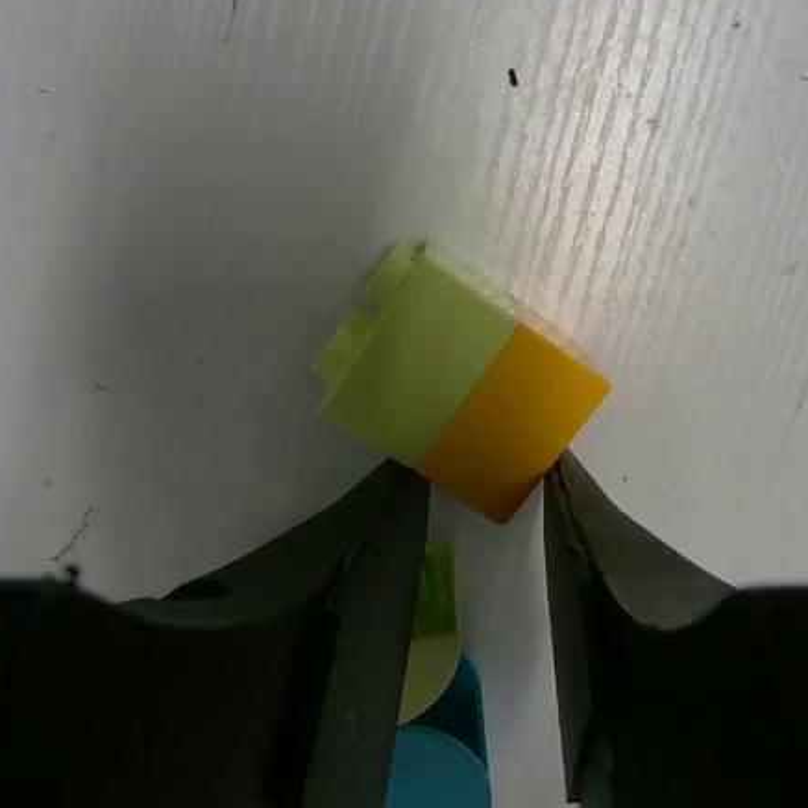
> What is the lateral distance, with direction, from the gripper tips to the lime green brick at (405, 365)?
Left: 0.5 inches.
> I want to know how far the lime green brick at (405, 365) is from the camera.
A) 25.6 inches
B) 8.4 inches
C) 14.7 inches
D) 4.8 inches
D) 4.8 inches
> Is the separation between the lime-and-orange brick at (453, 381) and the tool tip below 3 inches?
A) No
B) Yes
B) Yes
